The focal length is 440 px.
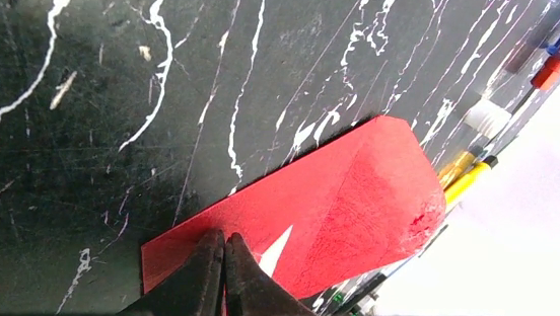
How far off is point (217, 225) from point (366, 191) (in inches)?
4.12

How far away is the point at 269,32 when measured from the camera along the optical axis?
3.97 inches

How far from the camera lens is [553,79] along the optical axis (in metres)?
0.358

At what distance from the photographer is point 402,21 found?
14.8 cm

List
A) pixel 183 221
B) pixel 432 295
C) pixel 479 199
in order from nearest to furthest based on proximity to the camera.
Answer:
1. pixel 183 221
2. pixel 479 199
3. pixel 432 295

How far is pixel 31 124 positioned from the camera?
0.069 meters

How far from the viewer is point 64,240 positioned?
0.094 metres

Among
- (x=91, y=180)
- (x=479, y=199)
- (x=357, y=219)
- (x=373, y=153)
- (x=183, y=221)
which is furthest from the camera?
(x=479, y=199)

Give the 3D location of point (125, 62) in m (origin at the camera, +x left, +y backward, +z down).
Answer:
(0.027, -0.076, -0.017)

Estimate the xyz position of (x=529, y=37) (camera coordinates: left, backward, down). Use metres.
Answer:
(-0.152, -0.291, -0.073)

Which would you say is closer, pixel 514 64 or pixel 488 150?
pixel 514 64

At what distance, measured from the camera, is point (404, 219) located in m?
0.255

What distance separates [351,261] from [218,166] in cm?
17.2

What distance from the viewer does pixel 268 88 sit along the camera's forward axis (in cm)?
11.6

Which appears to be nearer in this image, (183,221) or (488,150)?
(183,221)

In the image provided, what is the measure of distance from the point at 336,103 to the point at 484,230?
2.160ft

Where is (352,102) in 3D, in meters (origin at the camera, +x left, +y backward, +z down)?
(-0.025, -0.160, -0.019)

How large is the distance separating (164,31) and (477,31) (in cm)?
17.3

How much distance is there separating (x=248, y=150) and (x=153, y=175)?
34 millimetres

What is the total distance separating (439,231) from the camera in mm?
770

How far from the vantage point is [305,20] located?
0.109 m

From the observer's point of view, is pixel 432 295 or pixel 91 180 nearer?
pixel 91 180

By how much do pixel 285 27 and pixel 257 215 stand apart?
7.8 centimetres
